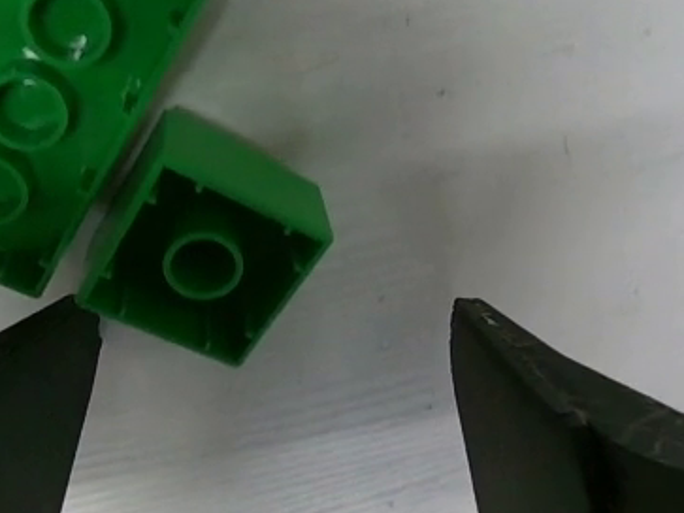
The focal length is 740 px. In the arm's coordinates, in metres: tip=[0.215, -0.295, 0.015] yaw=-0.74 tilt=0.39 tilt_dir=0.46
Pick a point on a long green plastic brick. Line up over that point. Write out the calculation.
Long green plastic brick: pixel (32, 112)
Spot straight below the gripper: (267, 296)
Error right in the picture ~ -0.038 m
Error up in the picture ~ 0.046 m
Picture right, in the arm's axes = (cos(yaw), sin(yaw)) = (cos(-0.74), sin(-0.74)) = (0.738, -0.674)
Picture up, in the arm's axes = (-sin(yaw), cos(yaw)) = (0.674, 0.738)
Move = error right * picture right + error up * picture up = -0.038 * (0.738, -0.674) + 0.046 * (0.674, 0.738) = (0.003, 0.060) m
Goal = tip + move = (0.215, -0.295) + (0.003, 0.060) = (0.218, -0.235) m
Length of the move = sqrt(0.003**2 + 0.060**2) = 0.060 m
Lined up before moving (within 0.02 m)? 0.060 >= 0.02, so no
